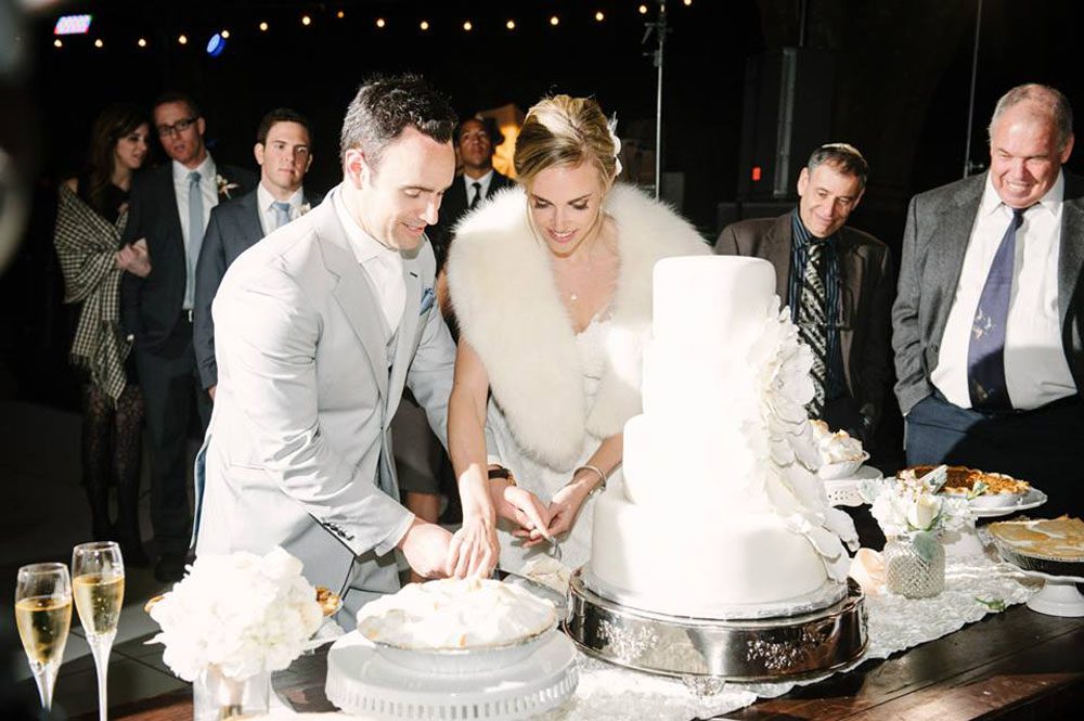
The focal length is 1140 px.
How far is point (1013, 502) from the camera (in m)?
2.738
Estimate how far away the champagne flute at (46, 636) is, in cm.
140.0
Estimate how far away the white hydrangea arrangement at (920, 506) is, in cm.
234.8
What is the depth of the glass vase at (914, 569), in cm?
235.0
